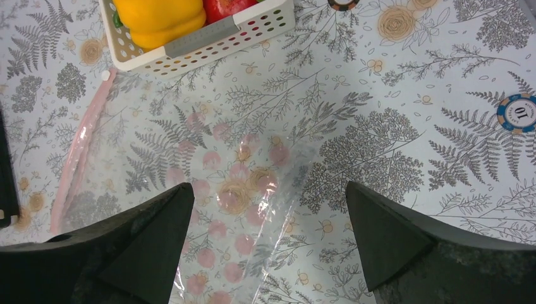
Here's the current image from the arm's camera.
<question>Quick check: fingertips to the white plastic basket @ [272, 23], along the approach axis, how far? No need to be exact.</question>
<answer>226 mm</answer>
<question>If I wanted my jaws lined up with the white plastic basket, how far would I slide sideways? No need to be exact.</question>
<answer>right: 3 mm</answer>
